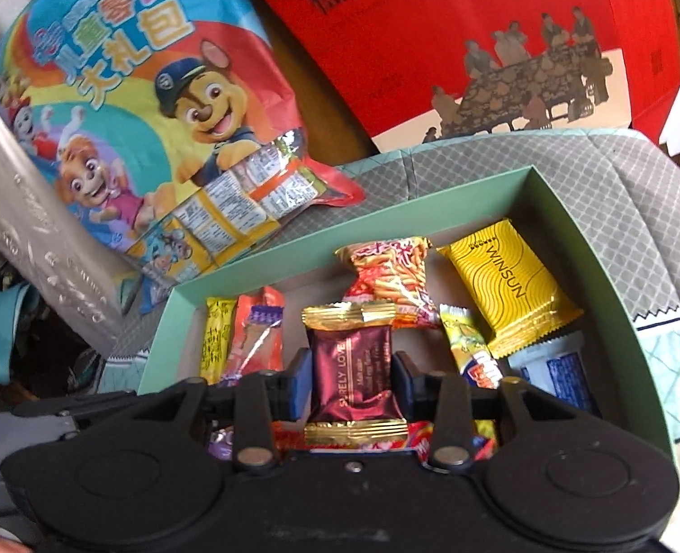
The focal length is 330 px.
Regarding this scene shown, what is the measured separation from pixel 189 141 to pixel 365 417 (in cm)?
36.2

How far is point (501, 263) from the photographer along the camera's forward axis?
0.740 feet

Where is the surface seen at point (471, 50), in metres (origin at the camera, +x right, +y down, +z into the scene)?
(0.138, -0.242, 0.278)

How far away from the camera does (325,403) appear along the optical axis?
0.13m

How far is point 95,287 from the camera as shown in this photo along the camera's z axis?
1.795 feet

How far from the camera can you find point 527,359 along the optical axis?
182 millimetres

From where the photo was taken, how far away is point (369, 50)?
293mm

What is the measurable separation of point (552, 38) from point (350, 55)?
0.23 metres

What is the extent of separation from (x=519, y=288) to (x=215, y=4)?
1.310 feet

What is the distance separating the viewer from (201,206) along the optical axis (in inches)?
14.78

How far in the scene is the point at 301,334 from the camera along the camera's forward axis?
0.30m

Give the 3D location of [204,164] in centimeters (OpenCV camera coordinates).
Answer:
(-15.9, -13.0, 35.3)

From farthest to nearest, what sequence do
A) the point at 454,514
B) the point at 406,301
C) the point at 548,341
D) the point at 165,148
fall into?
the point at 165,148 > the point at 406,301 > the point at 548,341 > the point at 454,514

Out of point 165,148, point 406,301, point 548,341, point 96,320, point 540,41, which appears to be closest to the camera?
point 548,341

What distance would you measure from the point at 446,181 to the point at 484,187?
10.8cm

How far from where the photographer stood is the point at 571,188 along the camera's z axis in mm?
261

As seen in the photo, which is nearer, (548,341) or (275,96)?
(548,341)

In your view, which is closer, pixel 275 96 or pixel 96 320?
pixel 275 96

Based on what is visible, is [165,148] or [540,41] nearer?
[540,41]

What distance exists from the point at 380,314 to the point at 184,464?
0.341 feet

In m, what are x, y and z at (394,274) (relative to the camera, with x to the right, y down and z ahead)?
(0.037, -0.001, 0.225)

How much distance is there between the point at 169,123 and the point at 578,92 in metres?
0.50

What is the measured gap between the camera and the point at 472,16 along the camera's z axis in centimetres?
24.7
